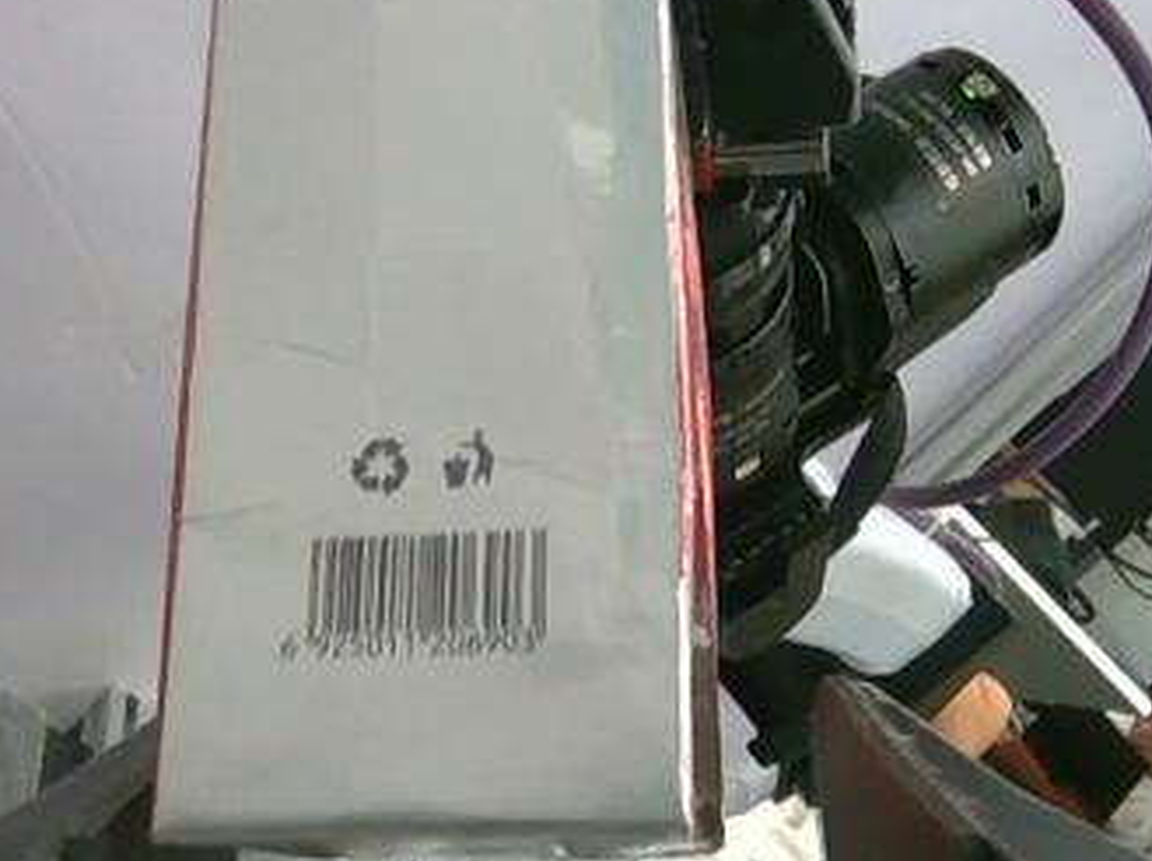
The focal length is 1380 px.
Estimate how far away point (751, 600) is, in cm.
34.1
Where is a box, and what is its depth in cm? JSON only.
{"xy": [439, 614], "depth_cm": 10.2}
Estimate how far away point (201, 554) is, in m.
0.107
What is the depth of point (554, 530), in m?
0.102
